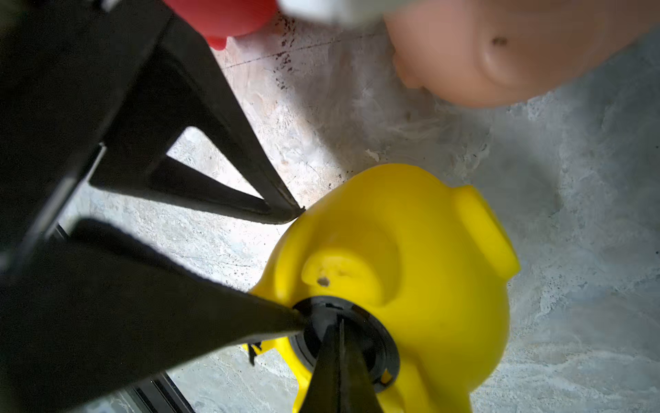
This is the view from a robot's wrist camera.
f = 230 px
The distance between the lens and the point at (547, 267) is 15.6 cm.
The Euclidean distance from the point at (337, 36) to the point at (366, 314) measures 15.4 cm.
The distance from the camera to the point at (319, 191) is 17.2 cm.
The range from the camera to the point at (465, 239) is 8.5 cm.
The distance from the camera to the point at (337, 36) comes out to 15.0 cm.
In this image, the depth of the point at (504, 265) is roughly 8.8 cm.
